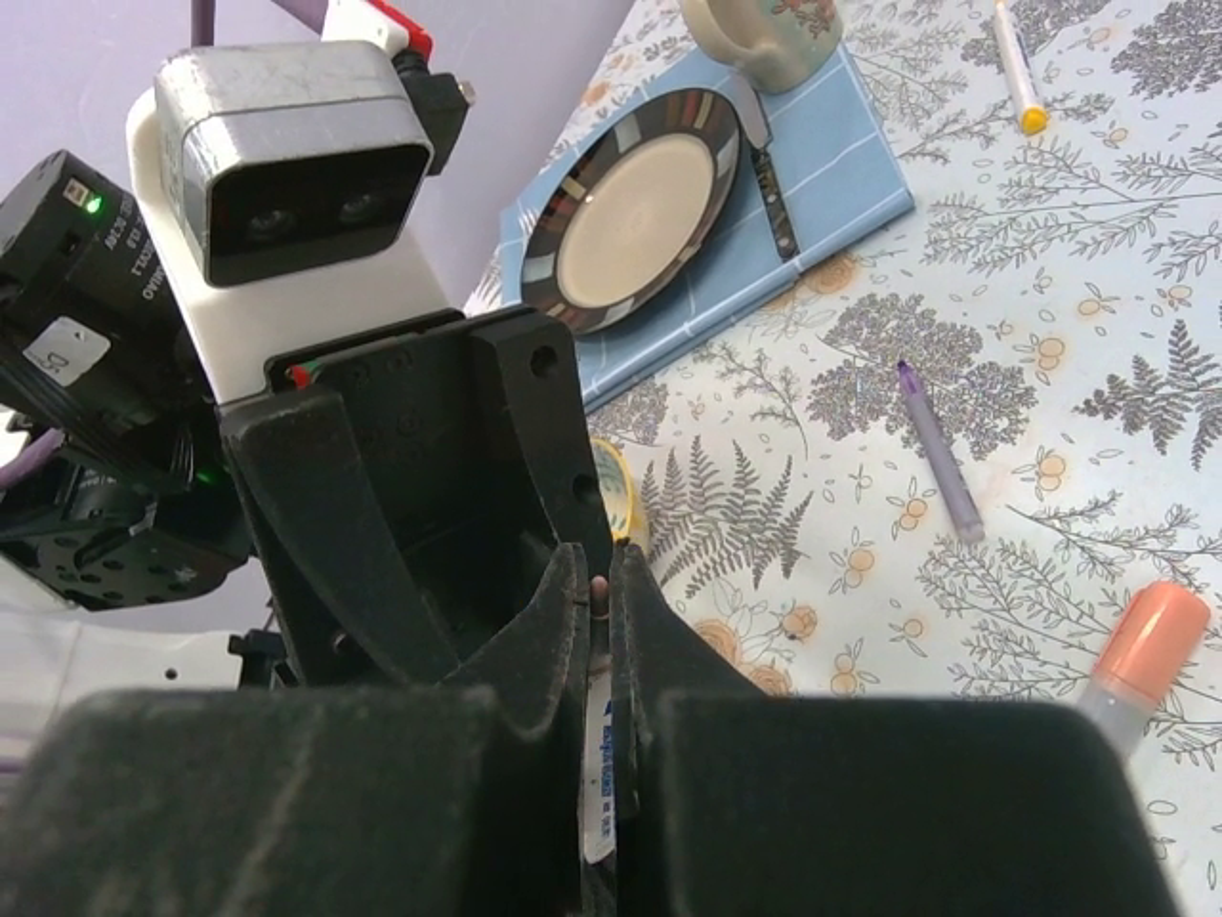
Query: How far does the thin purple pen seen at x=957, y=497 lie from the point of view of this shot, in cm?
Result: Approximately 34.1 cm
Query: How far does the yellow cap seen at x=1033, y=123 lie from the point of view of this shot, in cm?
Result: Approximately 39.5 cm
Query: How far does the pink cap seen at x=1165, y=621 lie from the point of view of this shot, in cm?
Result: Approximately 26.3 cm
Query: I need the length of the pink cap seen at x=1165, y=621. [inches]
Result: Approximately 1.6 in
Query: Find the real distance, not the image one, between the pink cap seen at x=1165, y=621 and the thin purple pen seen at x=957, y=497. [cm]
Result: Approximately 9.6 cm
